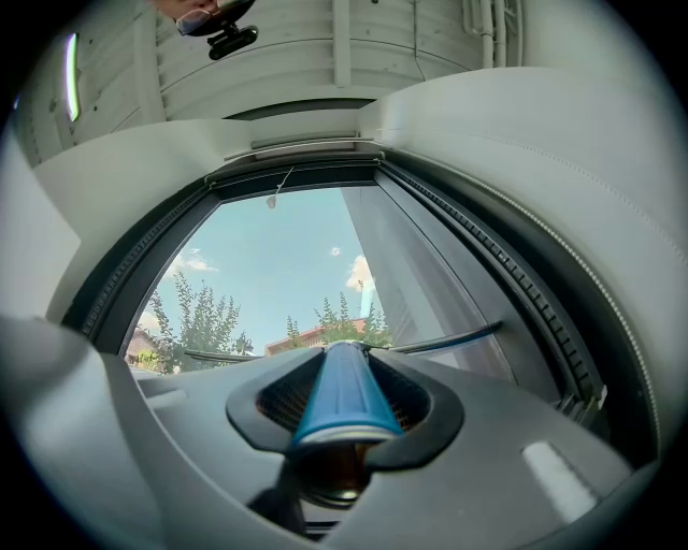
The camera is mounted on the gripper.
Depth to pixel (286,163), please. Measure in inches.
~19.5 in

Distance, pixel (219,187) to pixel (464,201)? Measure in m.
~0.758 m

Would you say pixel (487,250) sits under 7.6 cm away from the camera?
no

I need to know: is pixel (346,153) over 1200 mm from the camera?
no

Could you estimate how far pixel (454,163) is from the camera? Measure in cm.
~28.7 cm

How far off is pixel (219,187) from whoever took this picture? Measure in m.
~0.481 m

